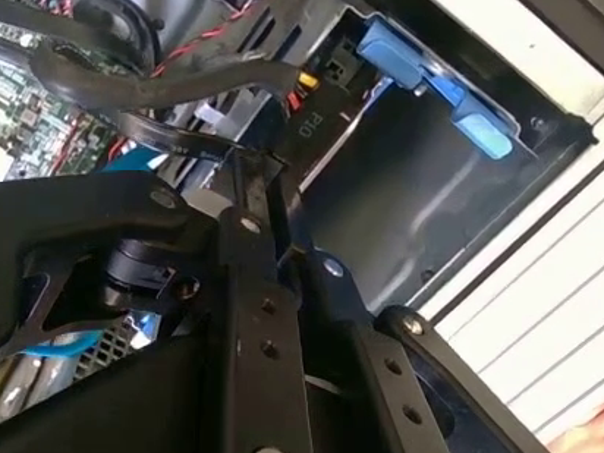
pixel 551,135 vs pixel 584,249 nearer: pixel 551,135
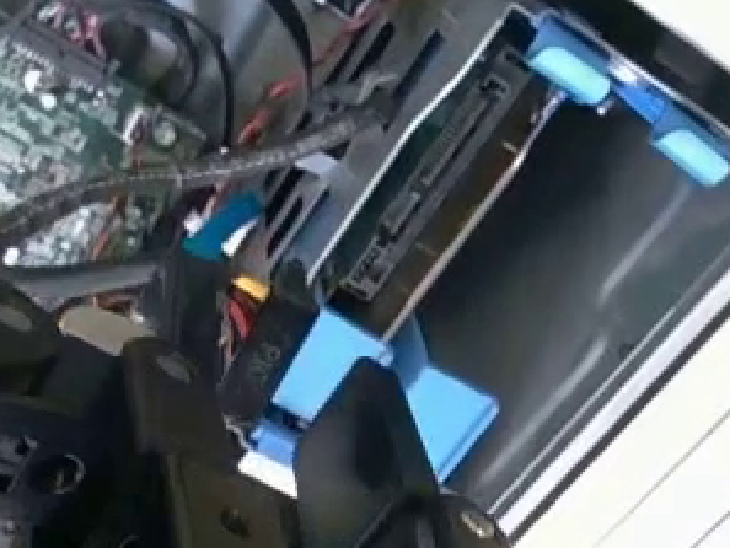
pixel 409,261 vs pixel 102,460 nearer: pixel 102,460
